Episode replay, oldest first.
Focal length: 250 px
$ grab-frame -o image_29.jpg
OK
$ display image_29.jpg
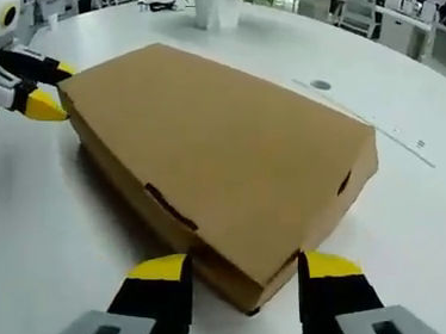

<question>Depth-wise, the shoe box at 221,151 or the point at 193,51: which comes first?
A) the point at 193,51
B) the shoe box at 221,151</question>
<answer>B) the shoe box at 221,151</answer>
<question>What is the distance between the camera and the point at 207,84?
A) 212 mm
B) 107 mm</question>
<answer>A) 212 mm</answer>
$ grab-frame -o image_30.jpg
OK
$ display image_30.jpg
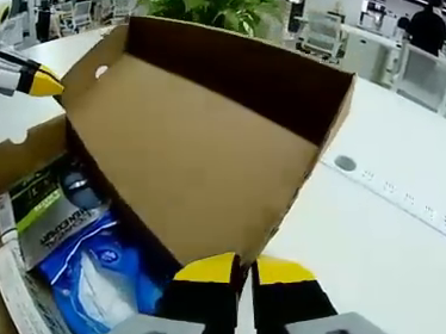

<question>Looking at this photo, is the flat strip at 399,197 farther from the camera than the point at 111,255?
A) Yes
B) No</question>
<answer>A) Yes</answer>
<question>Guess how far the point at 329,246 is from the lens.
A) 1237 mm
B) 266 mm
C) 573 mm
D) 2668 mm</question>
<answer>B) 266 mm</answer>
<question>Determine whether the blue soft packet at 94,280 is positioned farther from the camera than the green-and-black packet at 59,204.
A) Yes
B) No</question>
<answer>B) No</answer>
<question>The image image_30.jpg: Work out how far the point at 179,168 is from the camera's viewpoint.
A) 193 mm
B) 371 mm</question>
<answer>A) 193 mm</answer>
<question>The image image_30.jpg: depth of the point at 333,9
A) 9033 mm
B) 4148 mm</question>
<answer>B) 4148 mm</answer>
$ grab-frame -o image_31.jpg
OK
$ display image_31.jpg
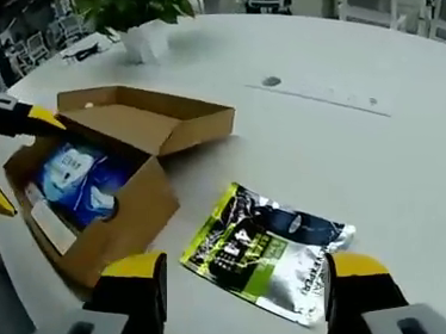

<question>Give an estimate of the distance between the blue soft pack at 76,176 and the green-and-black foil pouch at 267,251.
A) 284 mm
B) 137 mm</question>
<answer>A) 284 mm</answer>
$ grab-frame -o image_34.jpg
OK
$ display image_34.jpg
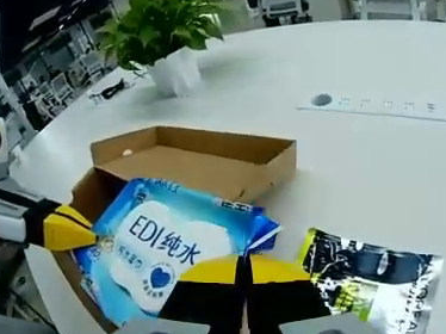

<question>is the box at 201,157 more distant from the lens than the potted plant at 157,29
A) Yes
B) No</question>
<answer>B) No</answer>
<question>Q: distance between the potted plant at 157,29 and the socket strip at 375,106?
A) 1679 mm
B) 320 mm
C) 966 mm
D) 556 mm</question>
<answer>D) 556 mm</answer>
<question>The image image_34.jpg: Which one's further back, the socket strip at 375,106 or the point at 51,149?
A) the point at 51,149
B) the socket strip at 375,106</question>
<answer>A) the point at 51,149</answer>
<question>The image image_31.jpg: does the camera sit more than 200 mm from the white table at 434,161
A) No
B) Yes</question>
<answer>B) Yes</answer>
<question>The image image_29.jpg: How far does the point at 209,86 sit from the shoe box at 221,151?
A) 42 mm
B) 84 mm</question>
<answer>B) 84 mm</answer>
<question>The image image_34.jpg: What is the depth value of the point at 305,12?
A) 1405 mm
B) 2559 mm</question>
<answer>B) 2559 mm</answer>
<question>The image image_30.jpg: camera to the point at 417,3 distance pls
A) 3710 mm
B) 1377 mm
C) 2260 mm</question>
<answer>A) 3710 mm</answer>
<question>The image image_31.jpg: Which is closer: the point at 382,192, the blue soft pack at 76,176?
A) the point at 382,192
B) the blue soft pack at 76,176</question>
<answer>A) the point at 382,192</answer>
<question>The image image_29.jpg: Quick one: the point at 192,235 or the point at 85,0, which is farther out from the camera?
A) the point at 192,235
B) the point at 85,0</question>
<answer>B) the point at 85,0</answer>
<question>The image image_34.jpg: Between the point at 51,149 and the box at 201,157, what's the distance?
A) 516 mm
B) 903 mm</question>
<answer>B) 903 mm</answer>
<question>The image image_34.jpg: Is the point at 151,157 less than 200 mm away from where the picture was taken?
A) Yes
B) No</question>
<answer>B) No</answer>
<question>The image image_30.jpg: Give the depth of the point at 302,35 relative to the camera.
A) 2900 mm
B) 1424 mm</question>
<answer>A) 2900 mm</answer>
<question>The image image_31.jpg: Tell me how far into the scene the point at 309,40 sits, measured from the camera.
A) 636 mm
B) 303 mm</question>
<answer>A) 636 mm</answer>
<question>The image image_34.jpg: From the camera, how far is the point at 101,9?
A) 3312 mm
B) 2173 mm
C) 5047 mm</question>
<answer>C) 5047 mm</answer>
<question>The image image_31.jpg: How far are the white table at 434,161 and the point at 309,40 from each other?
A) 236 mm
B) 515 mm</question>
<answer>B) 515 mm</answer>
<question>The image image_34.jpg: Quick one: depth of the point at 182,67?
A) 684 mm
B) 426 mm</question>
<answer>A) 684 mm</answer>
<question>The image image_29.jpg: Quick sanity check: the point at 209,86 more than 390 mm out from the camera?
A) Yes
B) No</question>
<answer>B) No</answer>
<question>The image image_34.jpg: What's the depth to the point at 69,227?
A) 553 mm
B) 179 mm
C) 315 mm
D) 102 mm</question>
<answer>B) 179 mm</answer>
